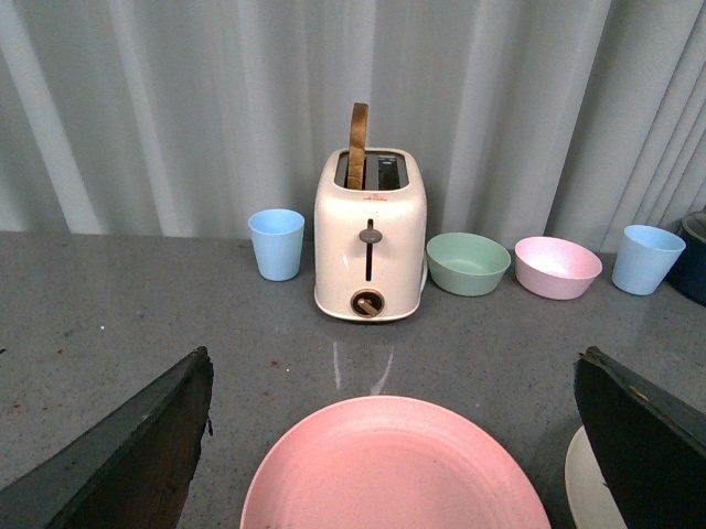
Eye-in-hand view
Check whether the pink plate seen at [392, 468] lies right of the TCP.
yes
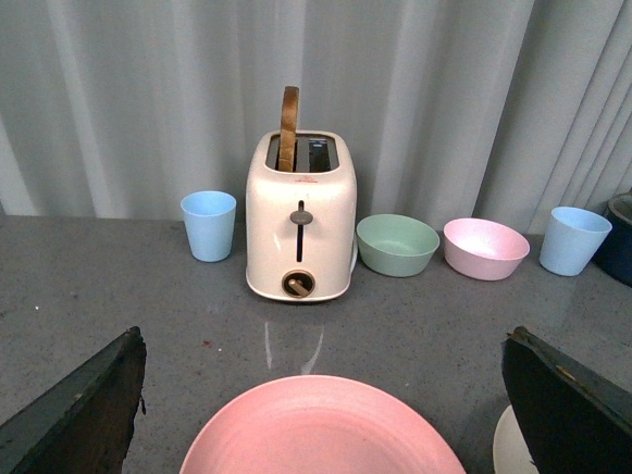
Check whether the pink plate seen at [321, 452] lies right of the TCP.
yes
